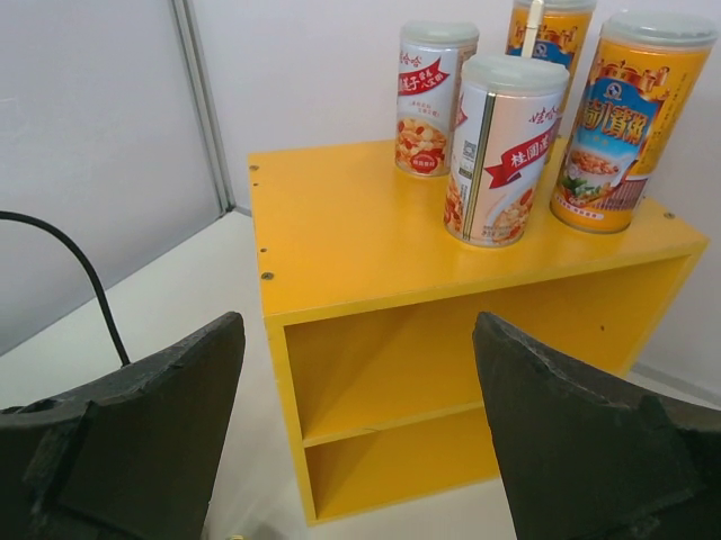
**How far do you reckon the tin at (512, 95) is from the tall can at (651, 53)?**
About 0.091 m

